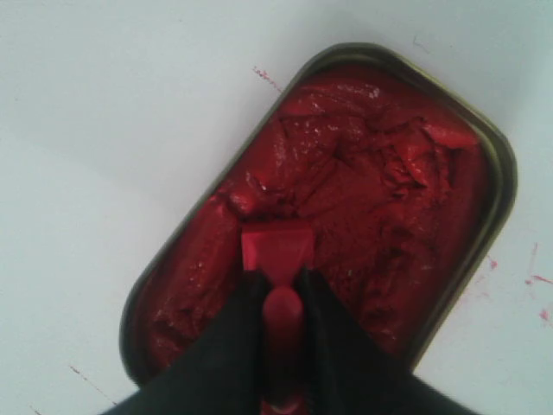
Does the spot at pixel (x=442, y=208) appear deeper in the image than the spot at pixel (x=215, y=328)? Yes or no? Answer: yes
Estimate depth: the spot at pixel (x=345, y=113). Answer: 155 millimeters
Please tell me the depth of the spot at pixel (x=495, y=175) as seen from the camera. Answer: 159 millimeters
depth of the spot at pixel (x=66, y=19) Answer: 171 millimeters
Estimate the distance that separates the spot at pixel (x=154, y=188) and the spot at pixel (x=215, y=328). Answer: 96 millimeters
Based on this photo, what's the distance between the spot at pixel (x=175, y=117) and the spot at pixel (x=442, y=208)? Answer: 109 millimeters
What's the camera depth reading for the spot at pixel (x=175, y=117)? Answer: 170 millimeters
